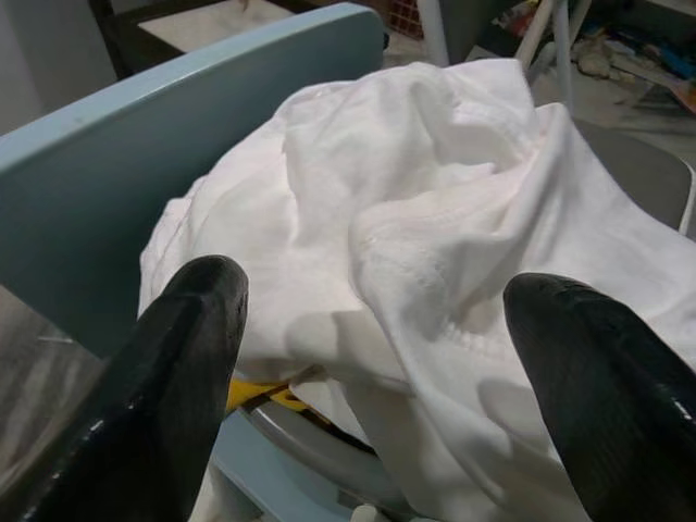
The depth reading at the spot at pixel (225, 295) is 8.9 cm.
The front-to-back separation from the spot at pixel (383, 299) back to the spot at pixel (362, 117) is 7.7 cm.
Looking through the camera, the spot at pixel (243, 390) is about 19.9 cm away.
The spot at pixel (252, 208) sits 19.5 cm from the camera.
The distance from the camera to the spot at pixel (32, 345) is 85.8 cm.
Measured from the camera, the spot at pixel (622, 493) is 6.5 cm away.
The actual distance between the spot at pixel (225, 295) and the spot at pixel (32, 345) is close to 98.1 cm.
